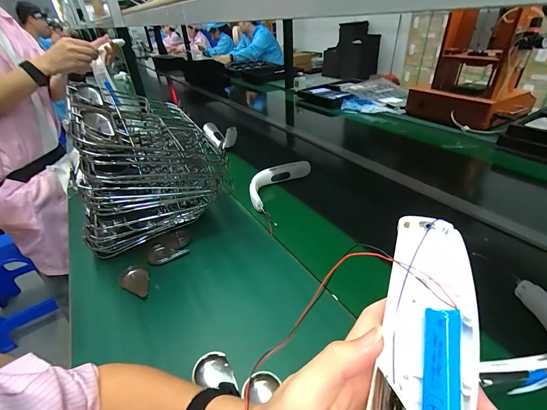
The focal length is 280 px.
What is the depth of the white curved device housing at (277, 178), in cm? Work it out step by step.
Edge pixels: (253, 207), (307, 161)
Actual span ≈ 19.7 cm
Span in the image = √((307 - 253)² + (207 - 161)²) = 71 px
Depth = focal length · actual span / span in the image = 280 · 19.7 / 71 = 77.7 cm
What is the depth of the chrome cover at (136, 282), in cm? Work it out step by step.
Edge pixels: (139, 267), (139, 298)
Actual span ≈ 5.7 cm
Span in the image = 298 - 267 = 31 px
Depth = focal length · actual span / span in the image = 280 · 5.7 / 31 = 51.5 cm
